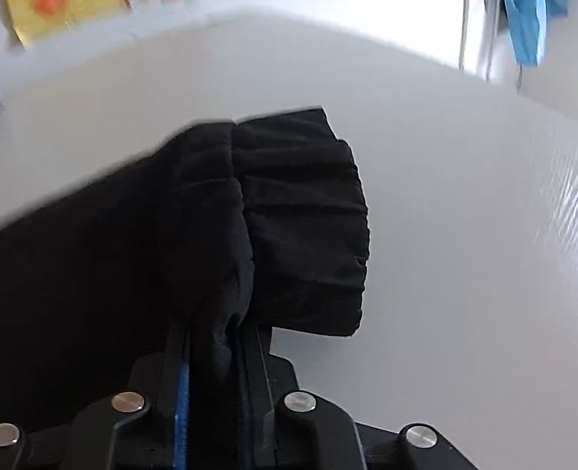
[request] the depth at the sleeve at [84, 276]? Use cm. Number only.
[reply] 15.5
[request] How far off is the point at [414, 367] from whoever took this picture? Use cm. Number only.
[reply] 16.9
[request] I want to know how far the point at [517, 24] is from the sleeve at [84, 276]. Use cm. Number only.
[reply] 129.5
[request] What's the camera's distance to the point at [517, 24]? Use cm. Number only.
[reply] 95.3
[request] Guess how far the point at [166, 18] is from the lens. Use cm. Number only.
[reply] 37.2
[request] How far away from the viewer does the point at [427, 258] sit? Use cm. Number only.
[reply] 21.7
